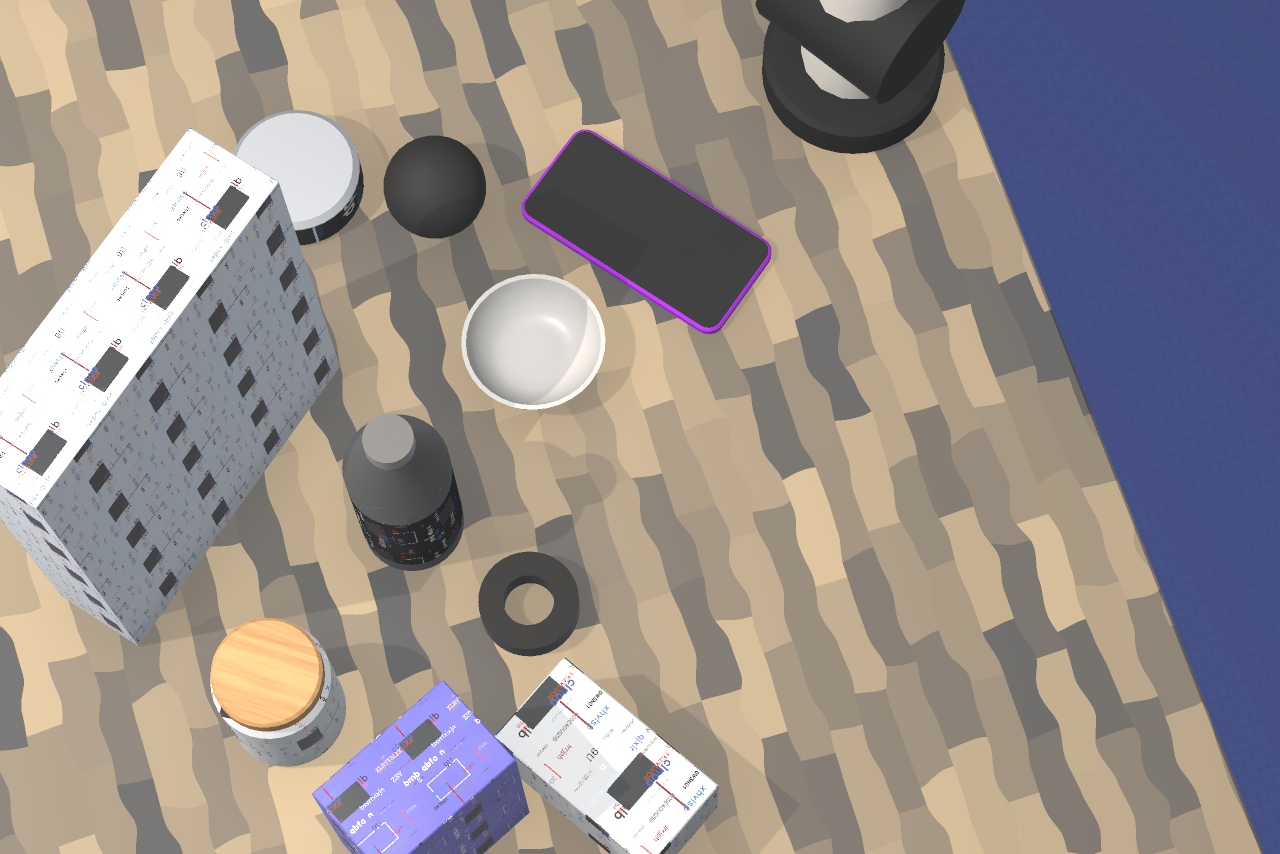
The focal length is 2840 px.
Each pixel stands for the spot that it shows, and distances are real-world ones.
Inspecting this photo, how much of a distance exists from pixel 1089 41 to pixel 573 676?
121.1 cm

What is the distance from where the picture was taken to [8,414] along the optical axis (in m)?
1.511

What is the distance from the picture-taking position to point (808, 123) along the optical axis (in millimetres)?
1856

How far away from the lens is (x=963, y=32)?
2.698m

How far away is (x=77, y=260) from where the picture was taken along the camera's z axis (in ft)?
6.120

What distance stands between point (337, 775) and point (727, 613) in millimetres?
306

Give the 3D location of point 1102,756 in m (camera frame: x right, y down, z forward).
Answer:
(0.286, 0.204, 1.754)

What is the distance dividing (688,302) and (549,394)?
4.31 inches

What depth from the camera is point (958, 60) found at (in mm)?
2689

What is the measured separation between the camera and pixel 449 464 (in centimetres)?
169.2

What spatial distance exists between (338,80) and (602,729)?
19.58 inches

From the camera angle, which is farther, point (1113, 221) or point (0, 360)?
point (1113, 221)

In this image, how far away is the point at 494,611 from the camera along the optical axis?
5.800ft

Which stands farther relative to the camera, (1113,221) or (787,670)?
(1113,221)

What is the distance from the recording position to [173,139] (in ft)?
6.207

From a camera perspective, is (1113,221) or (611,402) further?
(1113,221)

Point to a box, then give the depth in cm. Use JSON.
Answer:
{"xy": [426, 785], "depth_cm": 159.0}

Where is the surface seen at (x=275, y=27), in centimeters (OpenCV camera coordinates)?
(-24.6, -27.0, 191.7)

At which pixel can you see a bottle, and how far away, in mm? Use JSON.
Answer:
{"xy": [404, 491], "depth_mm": 1670}
